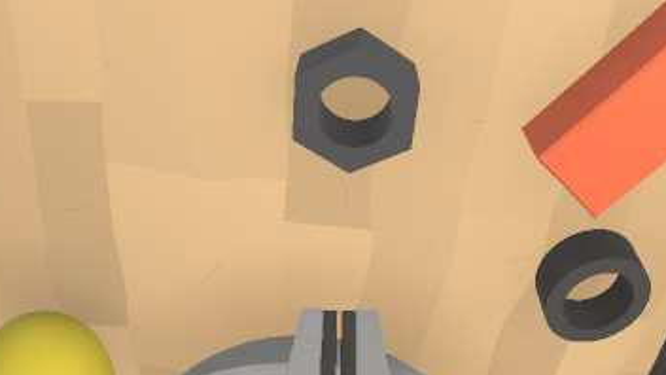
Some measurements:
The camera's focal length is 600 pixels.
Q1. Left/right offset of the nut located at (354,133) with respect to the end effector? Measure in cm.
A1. right 0.4

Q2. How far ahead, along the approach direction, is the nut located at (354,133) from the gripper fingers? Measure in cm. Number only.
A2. 10.3

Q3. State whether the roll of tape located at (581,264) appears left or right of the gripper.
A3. right

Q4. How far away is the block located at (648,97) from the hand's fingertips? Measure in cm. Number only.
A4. 13.2

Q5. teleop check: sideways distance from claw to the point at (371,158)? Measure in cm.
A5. right 0.9

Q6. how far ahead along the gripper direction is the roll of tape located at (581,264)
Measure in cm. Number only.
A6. 9.4

